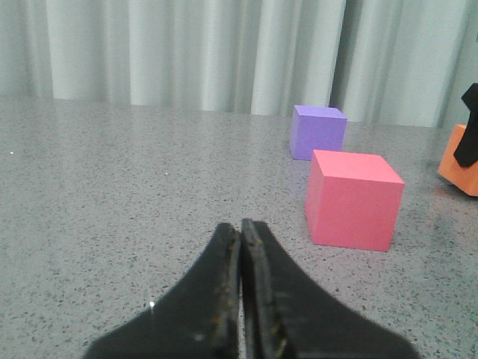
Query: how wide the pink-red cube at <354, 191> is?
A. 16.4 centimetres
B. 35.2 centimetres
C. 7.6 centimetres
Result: C
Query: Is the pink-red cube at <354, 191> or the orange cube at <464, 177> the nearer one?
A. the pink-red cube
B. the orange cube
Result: A
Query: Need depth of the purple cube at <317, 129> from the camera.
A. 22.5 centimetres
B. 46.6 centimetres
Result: B
